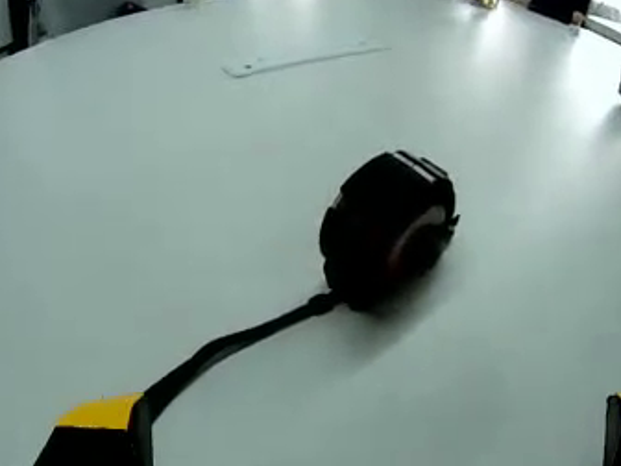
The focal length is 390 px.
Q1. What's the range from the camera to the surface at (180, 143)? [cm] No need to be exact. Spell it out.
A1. thirty-eight centimetres

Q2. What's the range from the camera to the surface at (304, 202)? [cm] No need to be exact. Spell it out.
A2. thirty-two centimetres

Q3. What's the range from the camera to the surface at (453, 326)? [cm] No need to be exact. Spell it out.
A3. twenty-four centimetres

